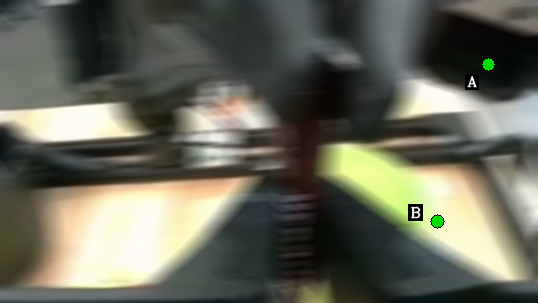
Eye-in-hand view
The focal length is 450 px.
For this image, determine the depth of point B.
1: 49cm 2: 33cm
1
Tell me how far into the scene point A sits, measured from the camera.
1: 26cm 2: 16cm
2
